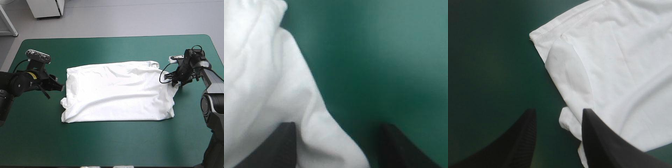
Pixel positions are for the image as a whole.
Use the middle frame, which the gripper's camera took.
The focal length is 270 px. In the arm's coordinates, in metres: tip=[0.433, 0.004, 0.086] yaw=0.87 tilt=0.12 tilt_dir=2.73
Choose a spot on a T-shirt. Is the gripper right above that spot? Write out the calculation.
T-shirt: pixel (335, 155)
Going straight down, the gripper lands at: (337, 142)
Offset right in the image ≈ -0.001 m
Offset up in the image ≈ -0.006 m
Image right, in the arm's axes = (cos(yaw), sin(yaw)) = (cos(0.87), sin(0.87)) = (0.645, 0.764)
Image up, in the arm's axes = (-sin(yaw), cos(yaw)) = (-0.764, 0.645)
Move = offset right × image right + offset up × image up = -0.001 × (0.645, 0.764) + (-0.006) × (-0.764, 0.645) = (0.004, -0.005) m
Target = tip + move = (0.433, 0.004) + (0.004, -0.005) = (0.437, -0.001) m
Distance to move = √(0.004² + (-0.005)²) = 0.006 m
Lined up (within 0.02 m)? 0.006 < 0.02, so yes
